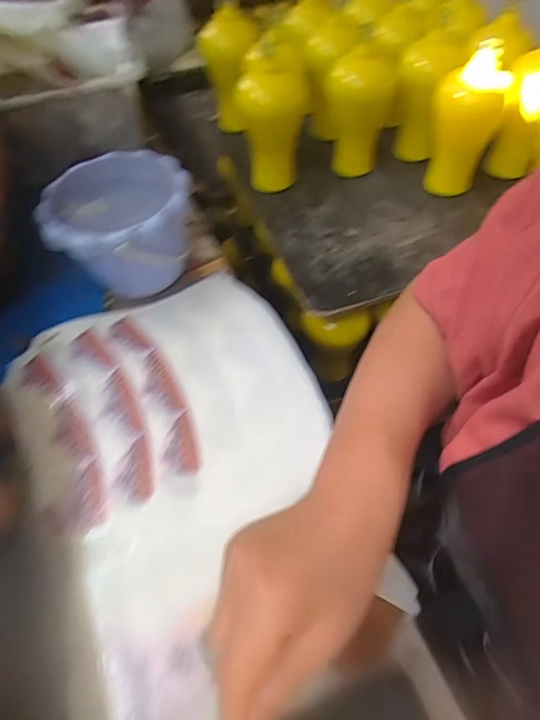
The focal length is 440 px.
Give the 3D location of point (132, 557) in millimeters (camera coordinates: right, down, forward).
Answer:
(-114, 164, 368)

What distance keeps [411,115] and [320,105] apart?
192 mm

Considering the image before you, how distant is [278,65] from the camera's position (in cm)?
65.9

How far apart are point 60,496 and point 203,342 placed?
205 mm

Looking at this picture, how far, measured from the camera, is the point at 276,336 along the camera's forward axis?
1.617 feet

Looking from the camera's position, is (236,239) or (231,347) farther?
(236,239)

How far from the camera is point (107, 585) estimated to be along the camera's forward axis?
35.5 centimetres

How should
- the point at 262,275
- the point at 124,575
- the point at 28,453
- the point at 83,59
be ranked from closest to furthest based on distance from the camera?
the point at 124,575 < the point at 28,453 < the point at 83,59 < the point at 262,275

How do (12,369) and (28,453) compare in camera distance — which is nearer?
(28,453)

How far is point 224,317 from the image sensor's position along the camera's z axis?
512 mm

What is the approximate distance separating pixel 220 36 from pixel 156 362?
0.708 m

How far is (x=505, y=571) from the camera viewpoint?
238 millimetres

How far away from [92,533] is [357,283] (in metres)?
0.458

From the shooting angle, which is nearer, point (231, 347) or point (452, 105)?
point (231, 347)

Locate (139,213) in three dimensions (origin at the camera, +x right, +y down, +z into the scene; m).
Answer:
(-0.154, -0.174, 0.530)

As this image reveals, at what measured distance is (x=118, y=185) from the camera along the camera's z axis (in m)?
0.523

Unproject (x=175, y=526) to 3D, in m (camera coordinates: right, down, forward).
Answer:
(-0.081, 0.144, 0.384)

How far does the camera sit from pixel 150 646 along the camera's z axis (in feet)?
1.084

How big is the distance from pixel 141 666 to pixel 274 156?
72.5cm

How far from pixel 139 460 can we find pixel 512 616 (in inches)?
12.47

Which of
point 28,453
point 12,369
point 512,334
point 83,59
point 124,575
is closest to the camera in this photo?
point 512,334

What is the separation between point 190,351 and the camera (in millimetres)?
487

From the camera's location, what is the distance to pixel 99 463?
421 millimetres
